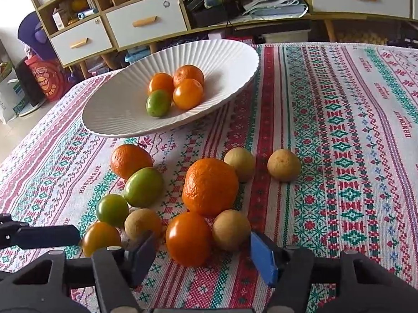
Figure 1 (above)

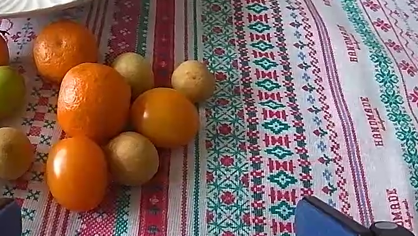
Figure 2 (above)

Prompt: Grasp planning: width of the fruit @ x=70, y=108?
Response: 35 millimeters

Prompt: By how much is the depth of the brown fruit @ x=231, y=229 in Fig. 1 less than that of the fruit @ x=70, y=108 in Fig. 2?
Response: 41 millimeters

